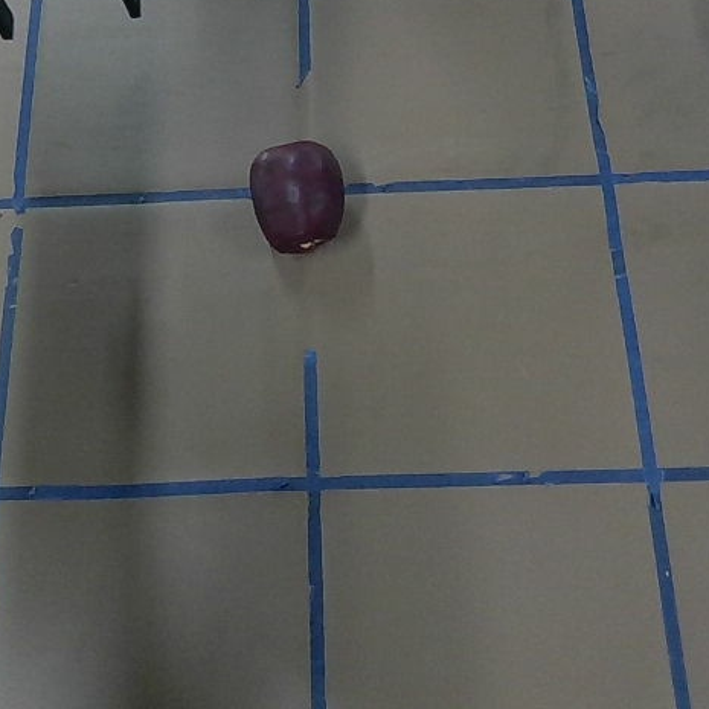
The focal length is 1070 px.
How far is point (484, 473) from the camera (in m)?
0.784
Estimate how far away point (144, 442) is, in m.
0.804
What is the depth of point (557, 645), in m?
0.735
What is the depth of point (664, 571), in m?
0.748
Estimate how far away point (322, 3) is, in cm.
96.4
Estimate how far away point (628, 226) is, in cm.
86.0
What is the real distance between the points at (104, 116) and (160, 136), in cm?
5.7
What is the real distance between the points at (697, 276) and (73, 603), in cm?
53.2
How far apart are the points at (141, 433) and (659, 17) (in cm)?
57.1
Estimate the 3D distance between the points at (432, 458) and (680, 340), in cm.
21.3
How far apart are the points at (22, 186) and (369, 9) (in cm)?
34.3
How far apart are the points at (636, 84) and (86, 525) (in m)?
0.575
